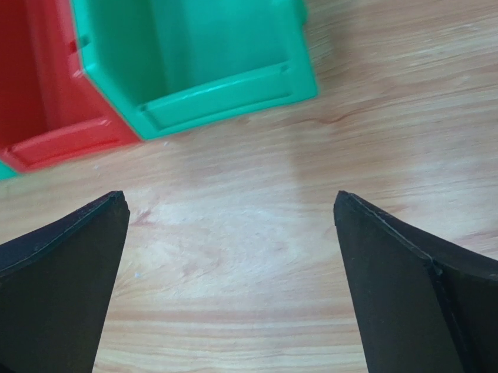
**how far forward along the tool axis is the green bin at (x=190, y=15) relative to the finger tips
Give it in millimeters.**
about 175 mm

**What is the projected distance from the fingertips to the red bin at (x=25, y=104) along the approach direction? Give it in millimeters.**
about 150 mm

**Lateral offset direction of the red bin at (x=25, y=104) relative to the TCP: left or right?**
left

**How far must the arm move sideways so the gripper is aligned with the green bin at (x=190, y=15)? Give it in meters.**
left: 0.030 m

